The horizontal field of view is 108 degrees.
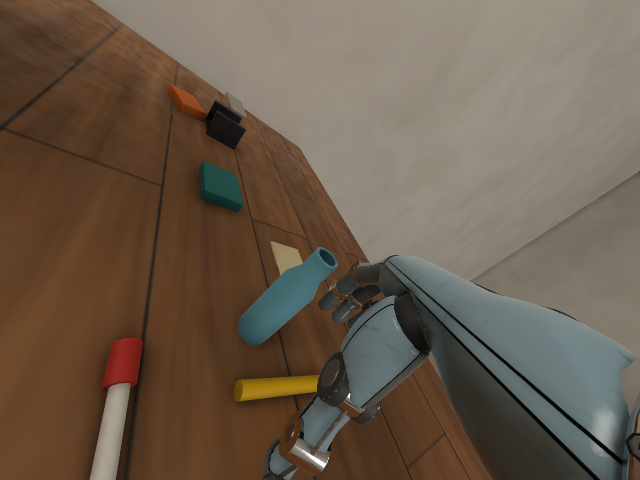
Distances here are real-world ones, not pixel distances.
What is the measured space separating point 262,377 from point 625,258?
4.28 meters

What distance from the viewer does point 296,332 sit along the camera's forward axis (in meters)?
0.27

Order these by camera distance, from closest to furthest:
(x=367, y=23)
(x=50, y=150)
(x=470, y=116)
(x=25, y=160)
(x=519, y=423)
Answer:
1. (x=519, y=423)
2. (x=25, y=160)
3. (x=50, y=150)
4. (x=367, y=23)
5. (x=470, y=116)

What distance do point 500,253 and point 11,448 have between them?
399.3cm

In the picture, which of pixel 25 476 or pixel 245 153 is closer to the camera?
pixel 25 476

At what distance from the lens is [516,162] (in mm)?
1741

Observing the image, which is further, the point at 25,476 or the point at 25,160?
the point at 25,160

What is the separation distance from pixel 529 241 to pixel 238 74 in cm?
401.9

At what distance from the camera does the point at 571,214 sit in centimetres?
301.0

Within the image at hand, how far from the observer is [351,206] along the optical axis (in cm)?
146.6

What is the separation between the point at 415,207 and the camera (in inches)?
67.35

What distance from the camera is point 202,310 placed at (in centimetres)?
20.8

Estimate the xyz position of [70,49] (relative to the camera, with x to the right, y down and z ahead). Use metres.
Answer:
(-0.369, -0.282, 0.346)

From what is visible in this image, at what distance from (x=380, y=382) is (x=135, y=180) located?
0.31 m

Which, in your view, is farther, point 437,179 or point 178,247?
point 437,179

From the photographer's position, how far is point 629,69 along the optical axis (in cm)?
144.0

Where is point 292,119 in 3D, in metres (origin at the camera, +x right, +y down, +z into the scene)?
(-0.113, -0.495, 0.963)

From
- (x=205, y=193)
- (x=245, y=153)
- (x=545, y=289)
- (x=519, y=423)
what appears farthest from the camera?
(x=545, y=289)

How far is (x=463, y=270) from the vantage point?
123.49 inches

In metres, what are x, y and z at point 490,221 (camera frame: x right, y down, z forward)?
(1.692, -0.184, 2.324)

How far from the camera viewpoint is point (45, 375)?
0.12 m

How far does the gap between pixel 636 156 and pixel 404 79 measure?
3219 millimetres
